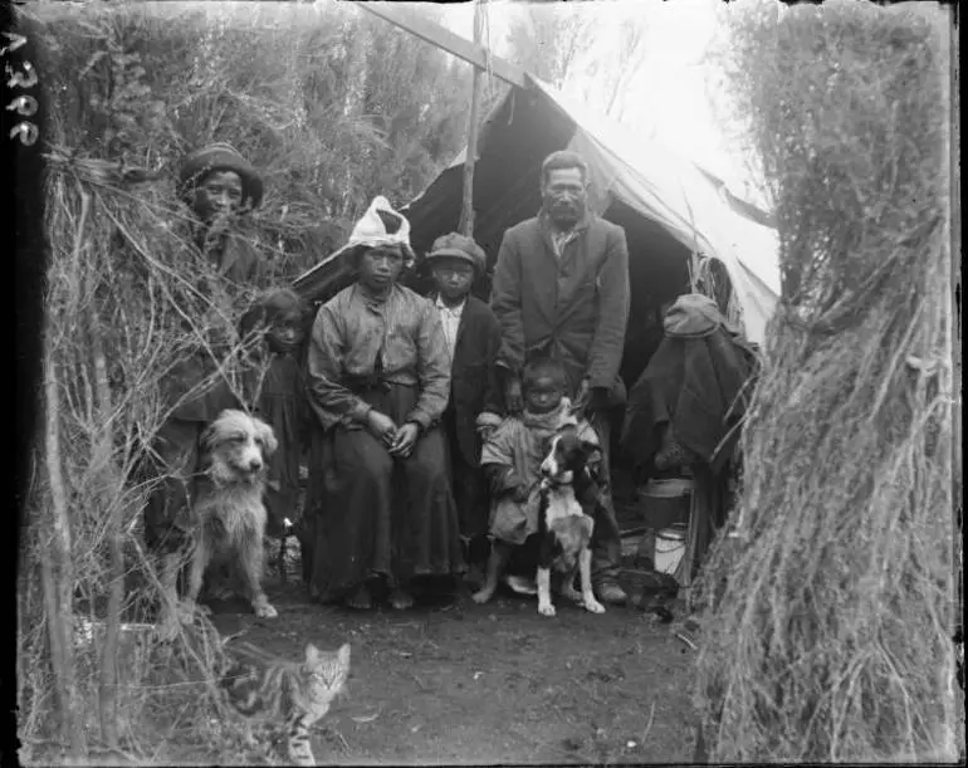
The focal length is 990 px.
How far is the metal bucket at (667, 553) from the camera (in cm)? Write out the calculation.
Edges: (677, 524), (671, 576)
Physical span ≈ 33.0 cm
Span in pixels = √((677 - 671)² + (576 - 524)²) = 52 px
Distance = focal length · physical span / span in pixels = 990 · 33.0 / 52 = 628.3 cm
